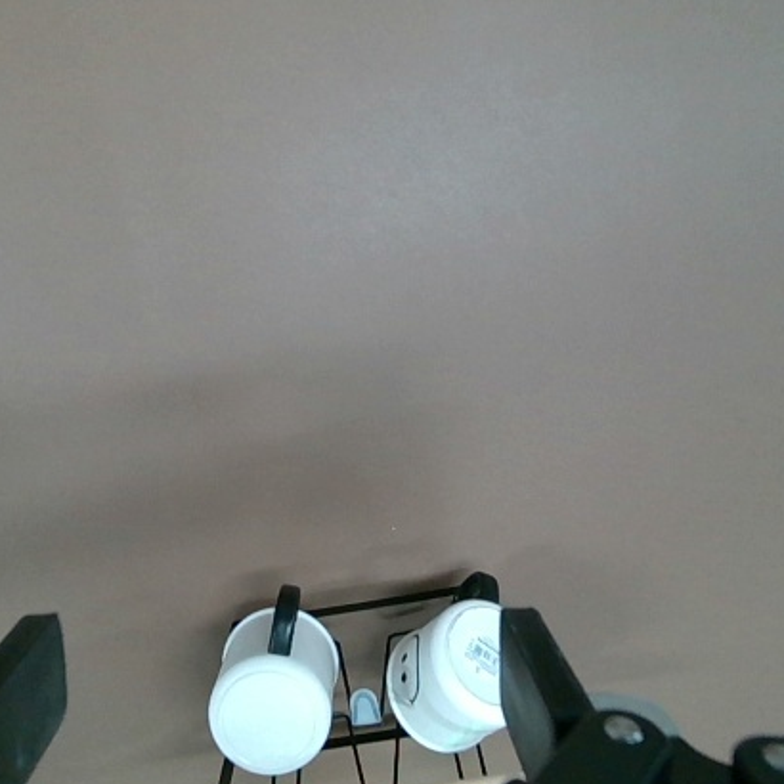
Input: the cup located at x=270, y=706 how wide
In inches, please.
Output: Probably around 3.2 in.
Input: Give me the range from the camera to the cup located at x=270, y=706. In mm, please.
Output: It's roughly 520 mm from the lens.
